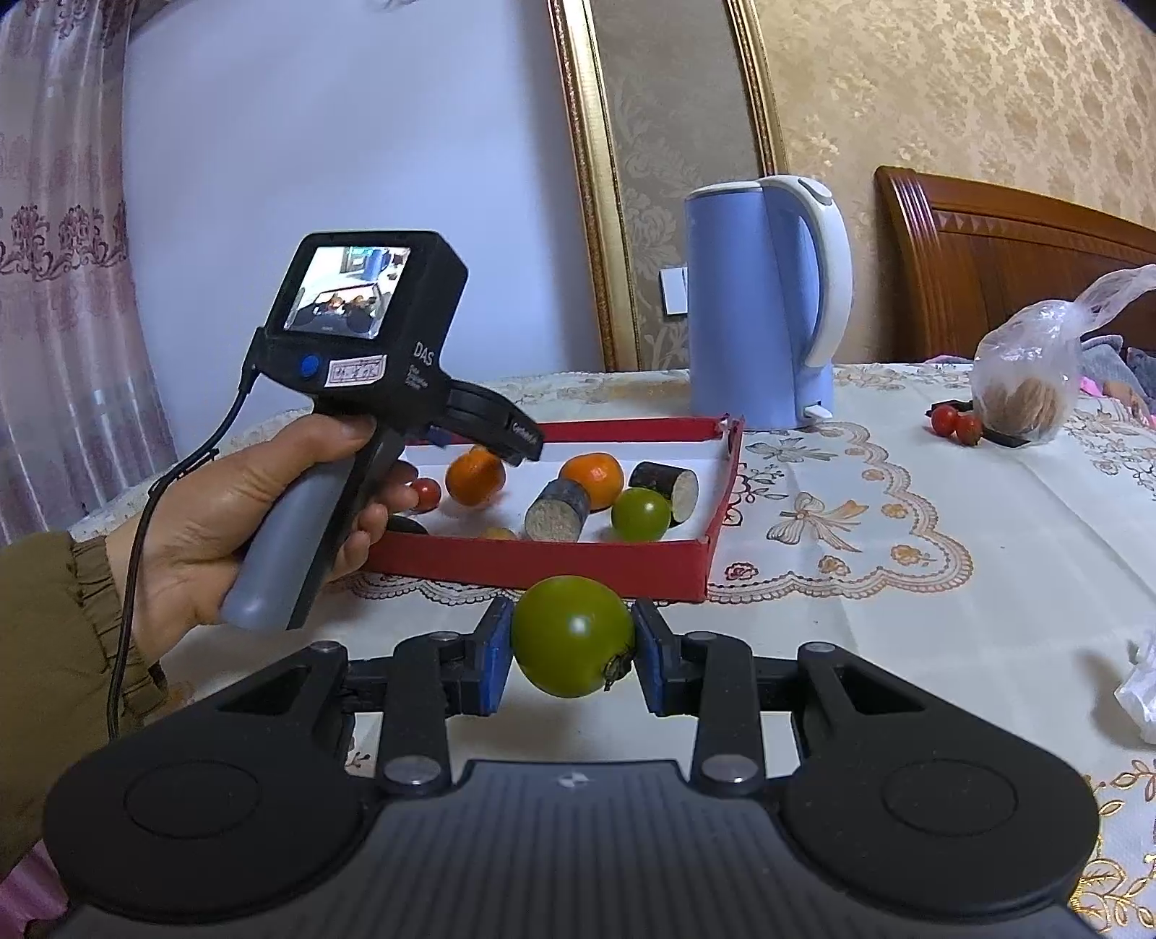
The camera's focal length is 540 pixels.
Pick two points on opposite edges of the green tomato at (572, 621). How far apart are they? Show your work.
True size ≈ 3.0 cm
Opposite edges: (572, 576), (572, 697)
Size in the image = 697 − 576 = 121 px
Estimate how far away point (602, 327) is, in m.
1.00
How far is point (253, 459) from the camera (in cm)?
19.9
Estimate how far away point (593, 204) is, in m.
0.91
